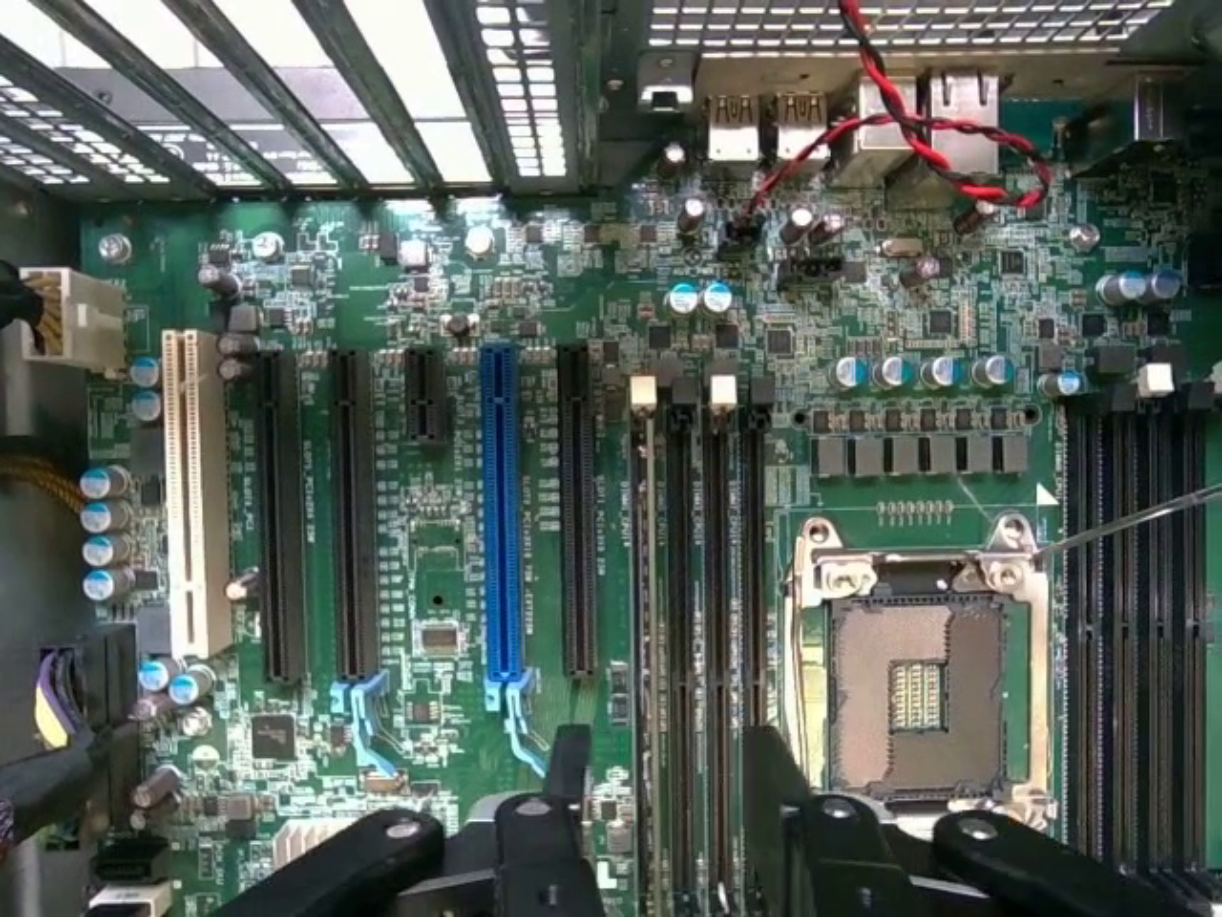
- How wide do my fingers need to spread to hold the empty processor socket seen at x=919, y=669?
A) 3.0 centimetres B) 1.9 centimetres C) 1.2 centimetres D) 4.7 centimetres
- D
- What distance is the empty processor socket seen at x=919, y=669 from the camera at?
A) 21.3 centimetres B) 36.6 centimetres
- A
